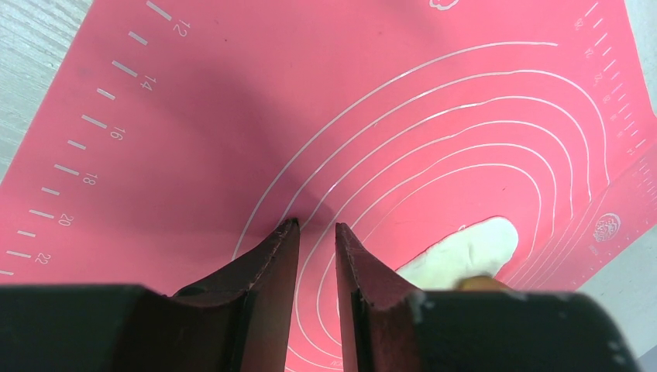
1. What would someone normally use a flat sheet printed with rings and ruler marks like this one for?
It is normally used as a surface for rolling out and measuring dough or pastry.
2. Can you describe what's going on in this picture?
A pink mat with white measuring marks and nested rings lies on a pale surface. A whitish lump sits on it toward the lower right, with something brownish partly visible beside it. The dark fingers of a gripper reach in from the bottom edge.
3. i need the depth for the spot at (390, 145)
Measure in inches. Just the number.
5.7
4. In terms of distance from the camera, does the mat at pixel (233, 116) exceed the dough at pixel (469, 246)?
Nope.
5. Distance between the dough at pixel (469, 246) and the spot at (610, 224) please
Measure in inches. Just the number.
5.9
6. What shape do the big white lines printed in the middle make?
They form curved, nested rings, one inside another.
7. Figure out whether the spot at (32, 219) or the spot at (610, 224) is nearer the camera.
spot at (32, 219)
